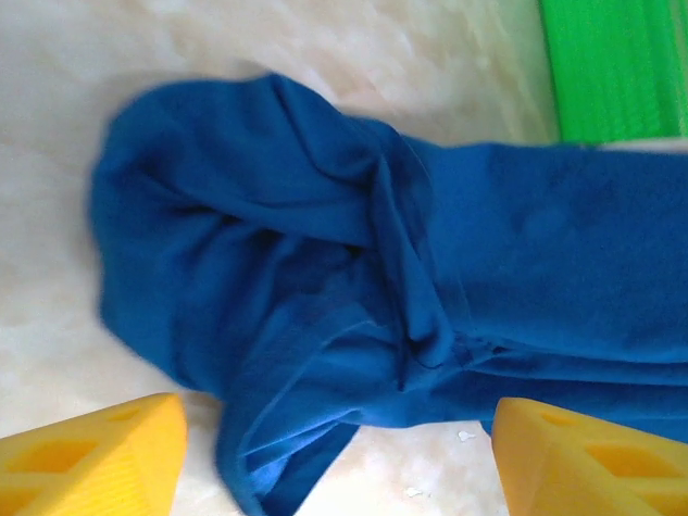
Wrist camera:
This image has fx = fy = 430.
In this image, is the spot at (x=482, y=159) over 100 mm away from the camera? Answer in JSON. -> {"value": true}
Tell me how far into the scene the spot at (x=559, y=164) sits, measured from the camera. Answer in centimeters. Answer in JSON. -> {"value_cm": 21.8}
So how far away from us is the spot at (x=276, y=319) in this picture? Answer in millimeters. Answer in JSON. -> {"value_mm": 190}
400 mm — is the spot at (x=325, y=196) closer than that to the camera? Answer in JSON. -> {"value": true}
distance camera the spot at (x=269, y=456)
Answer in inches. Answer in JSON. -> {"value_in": 7.3}
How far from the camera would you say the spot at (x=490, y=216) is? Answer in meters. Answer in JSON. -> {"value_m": 0.221}
